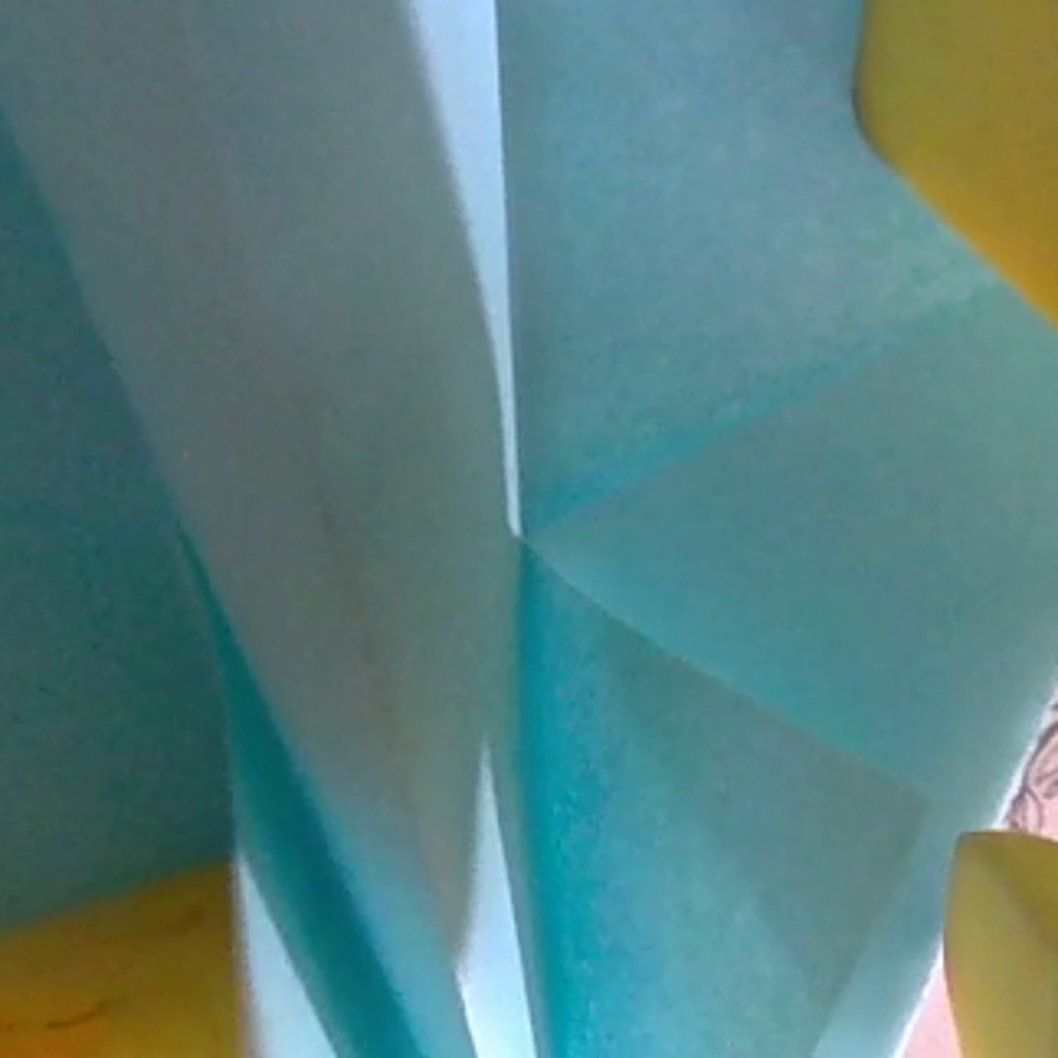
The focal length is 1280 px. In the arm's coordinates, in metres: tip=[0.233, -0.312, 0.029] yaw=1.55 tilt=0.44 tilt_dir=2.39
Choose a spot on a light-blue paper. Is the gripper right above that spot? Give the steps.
Light-blue paper: pixel (650, 515)
Going straight down, the gripper lands at: (623, 881)
Error right in the image: about 0.002 m
Error up in the image: about 0.028 m
Image right, in the arm's axes = (cos(yaw), sin(yaw)) = (cos(1.55), sin(1.55)) = (0.021, 1.000)
Image up, in the arm's axes = (-sin(yaw), cos(yaw)) = (-1.000, 0.021)
Move = error right * image right + error up * image up = 0.002 * (0.021, 1.000) + 0.028 * (-1.000, 0.021) = (-0.028, 0.003) m
Goal = tip + move = (0.233, -0.312) + (-0.028, 0.003) = (0.205, -0.309) m
Length of the move = sqrt((-0.028)^2 + 0.003^2) = 0.028 m
Lined up (within 0.02 m)? 0.028 >= 0.02, so no
